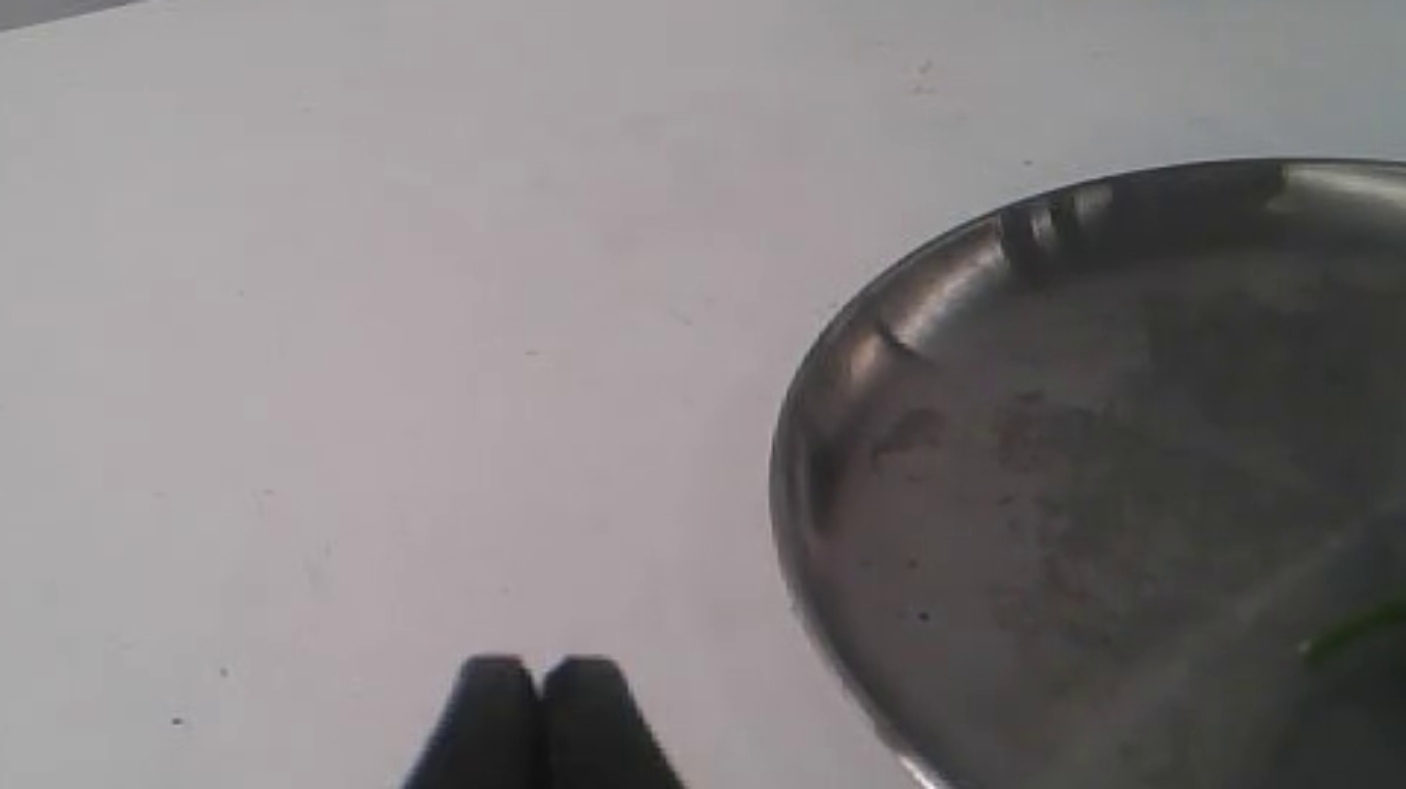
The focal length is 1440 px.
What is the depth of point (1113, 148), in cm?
45.6
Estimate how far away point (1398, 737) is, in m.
0.268
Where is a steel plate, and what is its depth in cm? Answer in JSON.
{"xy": [1134, 429], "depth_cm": 34.5}
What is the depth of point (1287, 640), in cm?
28.9
